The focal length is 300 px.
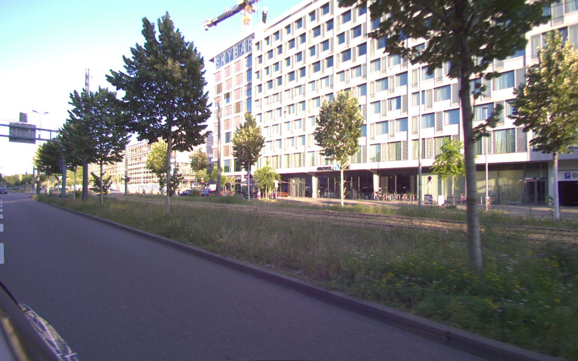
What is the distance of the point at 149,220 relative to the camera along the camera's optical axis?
10.9 m

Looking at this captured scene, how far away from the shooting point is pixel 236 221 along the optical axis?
9755 millimetres

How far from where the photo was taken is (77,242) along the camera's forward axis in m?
7.98

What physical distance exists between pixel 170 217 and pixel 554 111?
15.6 meters

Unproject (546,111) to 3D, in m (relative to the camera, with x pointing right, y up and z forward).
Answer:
(9.60, 2.43, 11.01)

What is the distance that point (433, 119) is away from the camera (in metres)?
34.9

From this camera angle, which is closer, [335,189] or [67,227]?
[67,227]

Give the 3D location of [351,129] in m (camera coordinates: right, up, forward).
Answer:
(4.33, 3.16, 19.47)

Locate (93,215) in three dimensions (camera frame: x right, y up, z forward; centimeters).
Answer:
(-898, -165, 1411)

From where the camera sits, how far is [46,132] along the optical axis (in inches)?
1123

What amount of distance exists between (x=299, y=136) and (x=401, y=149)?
59.9ft

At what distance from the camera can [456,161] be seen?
26880 mm

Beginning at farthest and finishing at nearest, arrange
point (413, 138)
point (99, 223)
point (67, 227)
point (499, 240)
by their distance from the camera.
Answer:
1. point (413, 138)
2. point (99, 223)
3. point (67, 227)
4. point (499, 240)

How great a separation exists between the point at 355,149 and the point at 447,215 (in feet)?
22.7

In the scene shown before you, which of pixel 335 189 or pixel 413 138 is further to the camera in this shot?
pixel 335 189

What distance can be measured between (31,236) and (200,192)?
24201 mm

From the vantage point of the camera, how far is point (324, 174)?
49207 millimetres

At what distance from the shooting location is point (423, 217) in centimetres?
1321

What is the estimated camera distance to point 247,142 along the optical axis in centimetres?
2658

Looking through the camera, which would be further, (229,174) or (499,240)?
(229,174)

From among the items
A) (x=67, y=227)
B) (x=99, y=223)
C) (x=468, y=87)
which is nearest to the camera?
(x=468, y=87)

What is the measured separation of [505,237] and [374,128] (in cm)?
3668

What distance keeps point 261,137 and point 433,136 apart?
69.2ft
